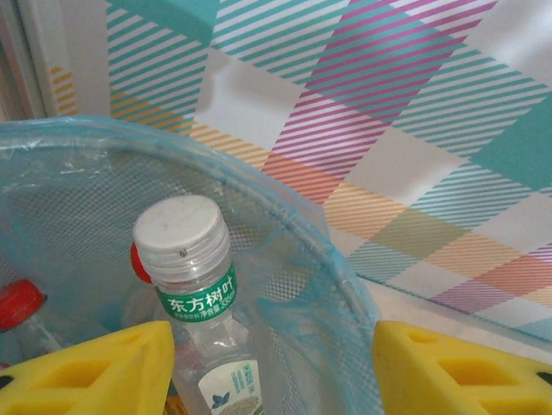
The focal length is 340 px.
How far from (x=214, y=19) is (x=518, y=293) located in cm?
55.4

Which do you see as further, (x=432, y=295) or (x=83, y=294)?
(x=432, y=295)

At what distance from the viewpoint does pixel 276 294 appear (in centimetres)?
21.3

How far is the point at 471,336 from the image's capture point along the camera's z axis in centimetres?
54.8

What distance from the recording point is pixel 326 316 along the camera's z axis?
7.40 inches

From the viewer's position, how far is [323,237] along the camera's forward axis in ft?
0.602

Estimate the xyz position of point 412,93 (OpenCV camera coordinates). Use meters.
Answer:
(0.115, -0.096, 0.289)

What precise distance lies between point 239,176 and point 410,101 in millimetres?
188

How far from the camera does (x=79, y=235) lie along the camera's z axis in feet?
0.663

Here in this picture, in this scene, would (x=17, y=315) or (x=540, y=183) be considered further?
(x=540, y=183)

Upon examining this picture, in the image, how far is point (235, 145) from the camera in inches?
14.65

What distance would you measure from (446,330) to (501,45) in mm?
428

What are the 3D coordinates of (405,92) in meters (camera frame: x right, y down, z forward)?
(0.109, -0.097, 0.289)

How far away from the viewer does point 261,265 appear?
210 mm

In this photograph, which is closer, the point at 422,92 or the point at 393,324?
the point at 393,324

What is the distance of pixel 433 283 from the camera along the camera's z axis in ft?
1.736

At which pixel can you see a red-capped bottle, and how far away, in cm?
(16, 304), 20.6 cm

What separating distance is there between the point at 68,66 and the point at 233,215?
25.9cm
